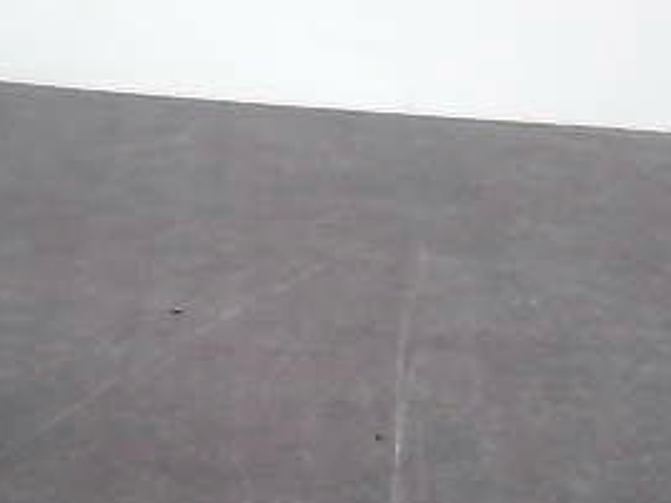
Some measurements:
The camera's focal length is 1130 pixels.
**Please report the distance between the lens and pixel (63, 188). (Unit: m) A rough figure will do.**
Approx. 0.56 metres.

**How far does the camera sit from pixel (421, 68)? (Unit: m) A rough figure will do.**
Approx. 0.72 metres.

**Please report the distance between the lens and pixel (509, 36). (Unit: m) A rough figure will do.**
Approx. 0.71 metres.

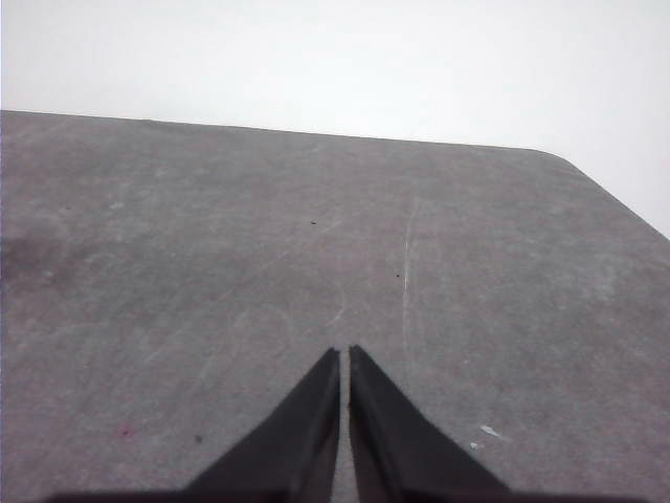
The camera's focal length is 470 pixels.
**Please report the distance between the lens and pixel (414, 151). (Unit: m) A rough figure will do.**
Approx. 0.68 metres.

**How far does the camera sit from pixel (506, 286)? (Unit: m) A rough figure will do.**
Approx. 0.39 metres.

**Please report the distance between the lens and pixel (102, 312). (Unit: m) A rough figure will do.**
Approx. 0.32 metres.

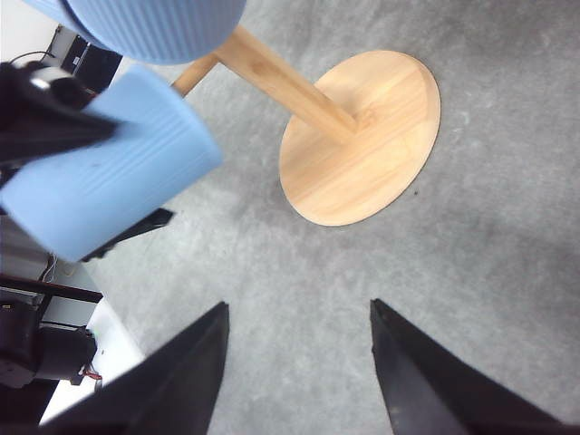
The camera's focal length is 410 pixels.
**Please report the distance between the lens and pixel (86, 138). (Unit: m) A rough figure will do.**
Approx. 0.20 metres.

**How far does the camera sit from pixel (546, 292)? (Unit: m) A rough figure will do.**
Approx. 0.21 metres.

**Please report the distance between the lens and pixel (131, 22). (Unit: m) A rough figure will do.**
Approx. 0.17 metres.

